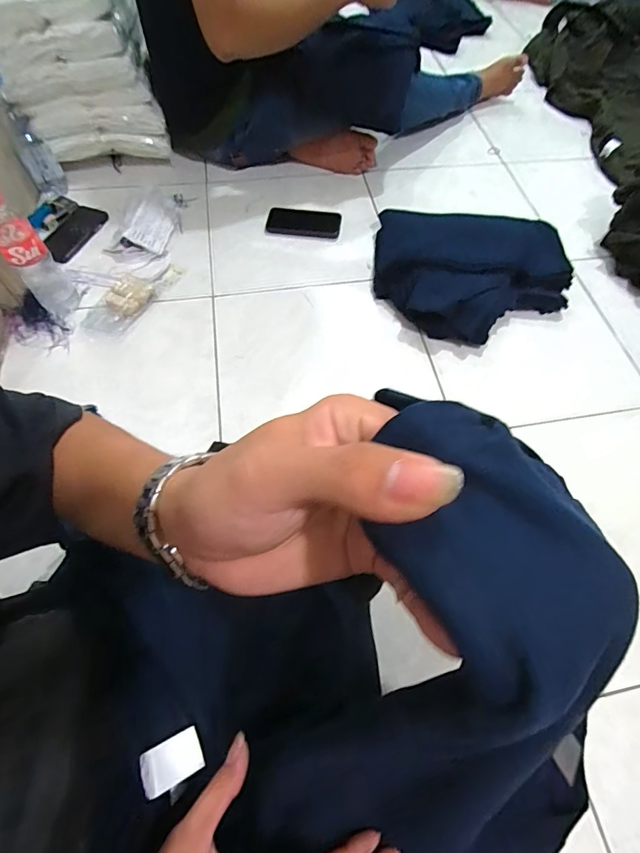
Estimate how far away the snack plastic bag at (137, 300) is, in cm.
83.7
